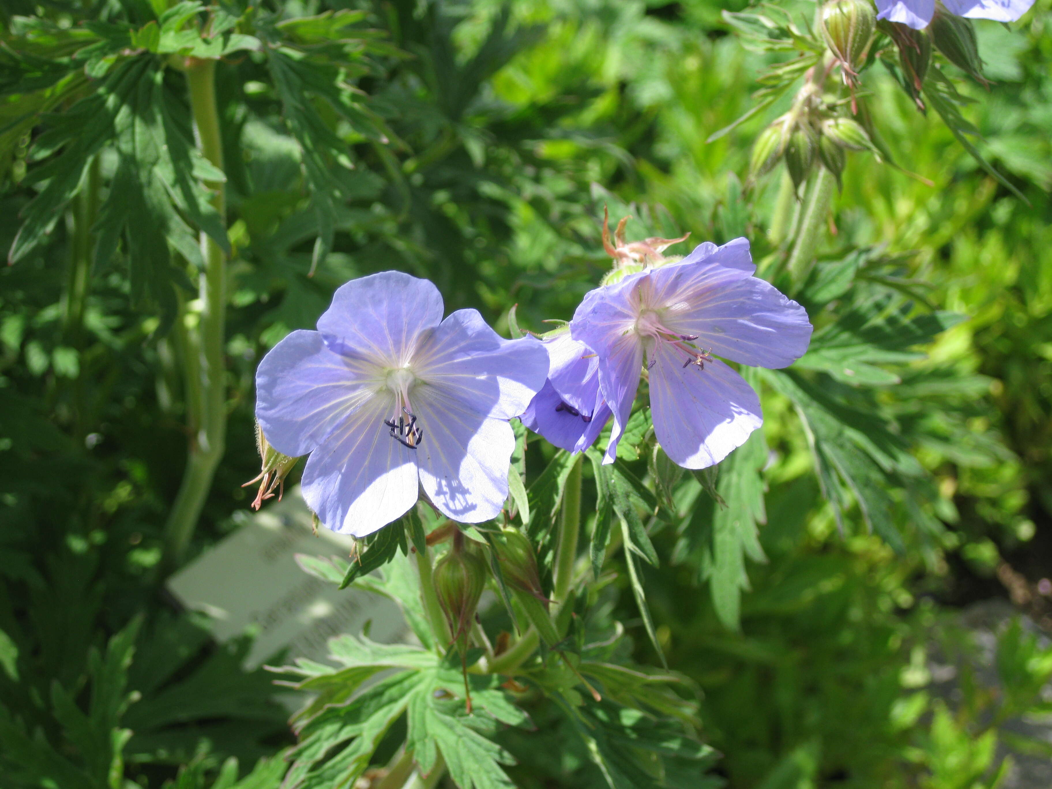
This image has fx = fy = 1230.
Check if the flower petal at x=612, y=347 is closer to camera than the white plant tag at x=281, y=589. Yes.
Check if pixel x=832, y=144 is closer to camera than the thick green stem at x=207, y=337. Yes.
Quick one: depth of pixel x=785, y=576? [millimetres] ~348 mm.
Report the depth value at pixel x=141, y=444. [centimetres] ~31.2 cm.
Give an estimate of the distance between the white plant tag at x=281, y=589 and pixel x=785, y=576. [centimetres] ~15.1 cm.
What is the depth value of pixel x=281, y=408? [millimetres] ~163 mm.
